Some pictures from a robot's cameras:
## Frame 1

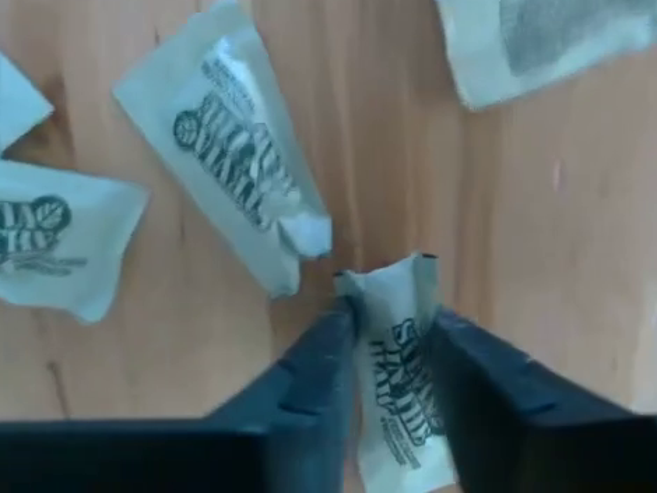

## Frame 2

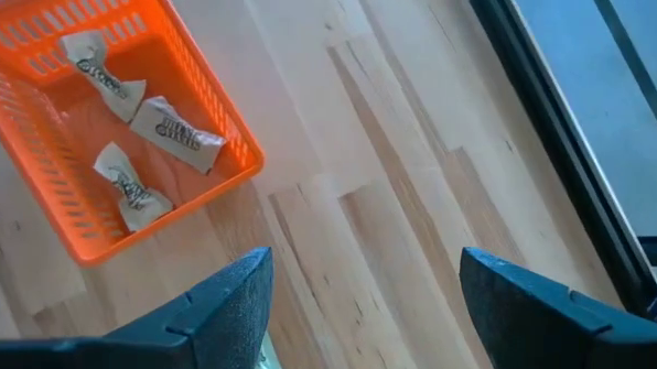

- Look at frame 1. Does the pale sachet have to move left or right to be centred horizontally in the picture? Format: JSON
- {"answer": "right"}
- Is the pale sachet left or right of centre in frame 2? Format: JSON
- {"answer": "left"}
